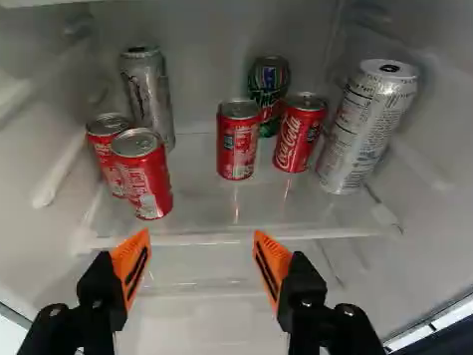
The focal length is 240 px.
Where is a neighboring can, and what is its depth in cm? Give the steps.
Location: (378, 93)
Edge pixels: (337, 110), (389, 139)
Apparent size = √((389 − 337)² + (139 − 110)²) = 60 px
Actual size ≈ 6.3 cm
Depth = focal length × actual size ÷ apparent size = 240 × 6.3 ÷ 60 = 25.2 cm
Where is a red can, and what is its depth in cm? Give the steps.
Location: (304, 108)
Edge pixels: (294, 171), (305, 92)
Apparent size = √((305 − 294)² + (171 − 92)²) = 80 px
Actual size ≈ 10.9 cm
Depth = focal length × actual size ÷ apparent size = 240 × 10.9 ÷ 80 = 32.7 cm
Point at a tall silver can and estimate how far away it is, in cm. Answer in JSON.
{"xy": [142, 63], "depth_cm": 30.8}
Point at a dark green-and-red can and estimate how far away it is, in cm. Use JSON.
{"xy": [268, 75], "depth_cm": 35.7}
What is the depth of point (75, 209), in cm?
29.0
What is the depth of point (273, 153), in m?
0.371
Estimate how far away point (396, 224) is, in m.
0.287
